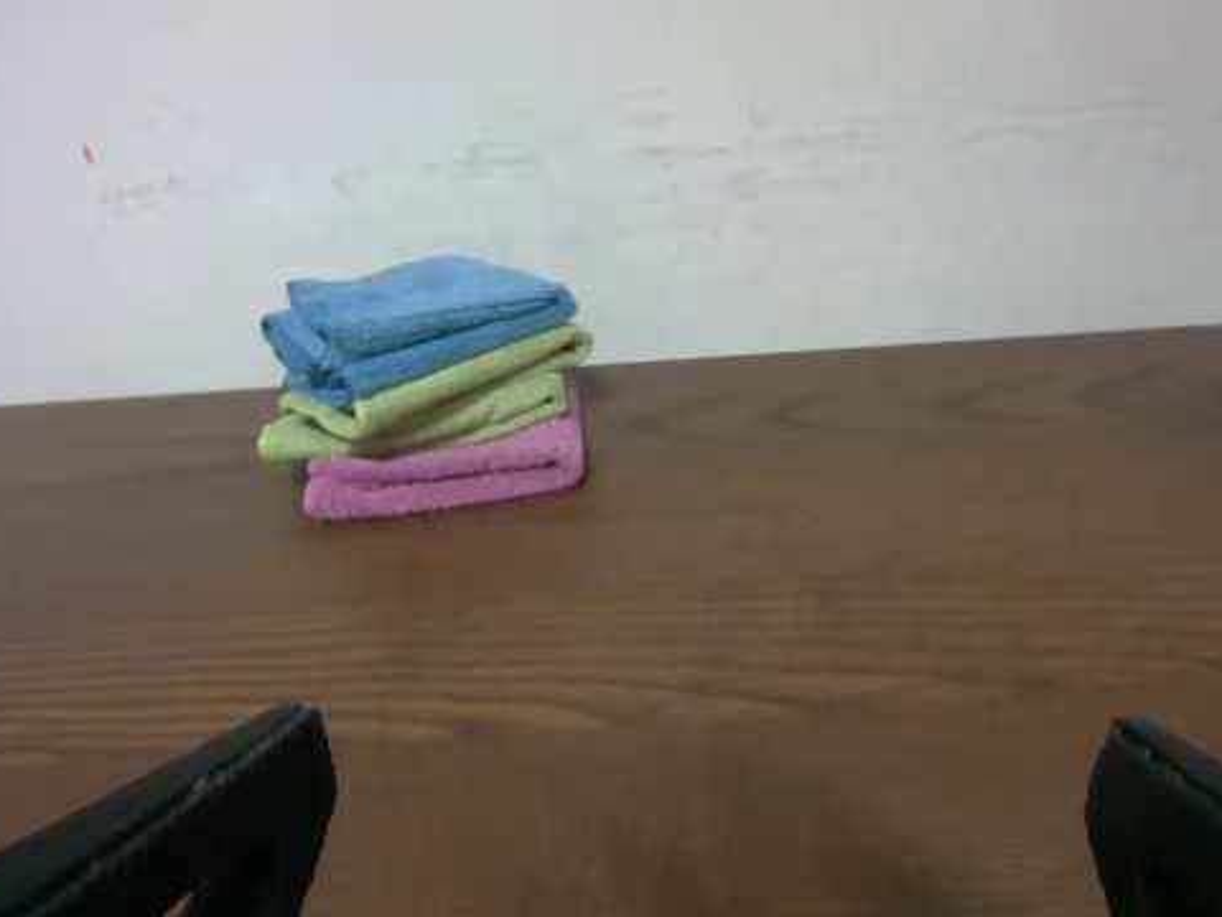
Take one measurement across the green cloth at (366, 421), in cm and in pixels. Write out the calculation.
Real size ≈ 17.7 cm
Endpoints: (258, 448), (557, 374)
Apparent size = √((557 - 258)² + (448 - 374)²) = 308 px
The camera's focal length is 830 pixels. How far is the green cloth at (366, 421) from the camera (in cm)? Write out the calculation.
Distance from the camera = focal length · real size / apparent size = 830 · 17.7 / 308 = 47.7 cm
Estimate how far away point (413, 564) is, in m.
0.42
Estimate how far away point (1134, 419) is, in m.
0.51
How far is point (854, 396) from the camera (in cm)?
56.2
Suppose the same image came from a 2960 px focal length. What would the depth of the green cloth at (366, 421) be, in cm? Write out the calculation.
Distance from the camera = focal length · real size / apparent size = 2960 · 17.7 / 308 = 170.1 cm
